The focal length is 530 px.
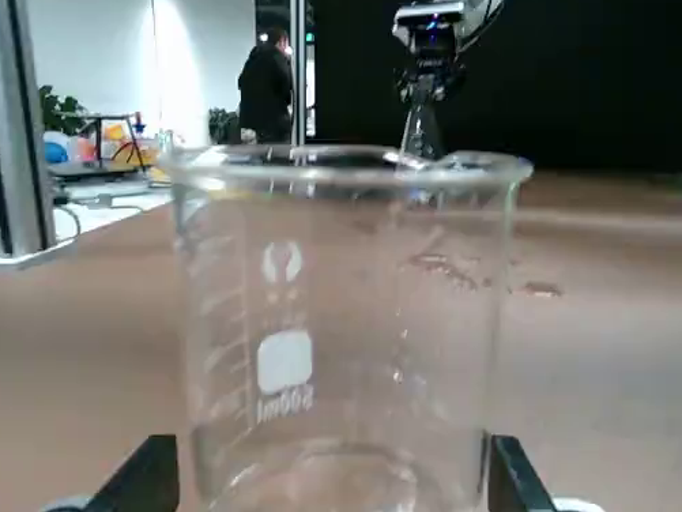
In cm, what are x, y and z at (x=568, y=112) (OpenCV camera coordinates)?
(65.5, -41.3, 150.0)

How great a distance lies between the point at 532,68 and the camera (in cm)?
148.0

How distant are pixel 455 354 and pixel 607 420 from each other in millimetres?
93

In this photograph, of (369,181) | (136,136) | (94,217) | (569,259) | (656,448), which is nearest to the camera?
(369,181)

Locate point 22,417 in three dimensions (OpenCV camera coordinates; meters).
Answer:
(-0.141, 0.072, 0.236)

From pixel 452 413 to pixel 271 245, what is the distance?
93 millimetres

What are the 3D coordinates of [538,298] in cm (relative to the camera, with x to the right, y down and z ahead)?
(15.3, 3.3, 40.1)

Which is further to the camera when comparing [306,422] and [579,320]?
[579,320]

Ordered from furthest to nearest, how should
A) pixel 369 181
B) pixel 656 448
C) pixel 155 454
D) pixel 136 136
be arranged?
pixel 136 136
pixel 656 448
pixel 369 181
pixel 155 454

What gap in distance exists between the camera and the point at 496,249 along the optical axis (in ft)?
0.79

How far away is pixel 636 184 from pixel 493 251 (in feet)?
3.71

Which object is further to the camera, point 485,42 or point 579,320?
point 485,42

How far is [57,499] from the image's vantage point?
186 mm

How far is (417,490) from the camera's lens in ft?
0.56

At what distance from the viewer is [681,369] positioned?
28.7cm

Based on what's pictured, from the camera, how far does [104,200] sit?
0.75 m

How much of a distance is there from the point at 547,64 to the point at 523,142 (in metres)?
0.22

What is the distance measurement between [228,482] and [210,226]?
0.08 metres

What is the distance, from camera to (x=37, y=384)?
10.43 inches

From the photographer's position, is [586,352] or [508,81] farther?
[508,81]

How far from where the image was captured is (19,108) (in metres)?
0.45

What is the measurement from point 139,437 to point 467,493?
13.5cm

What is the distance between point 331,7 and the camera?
4.973 ft
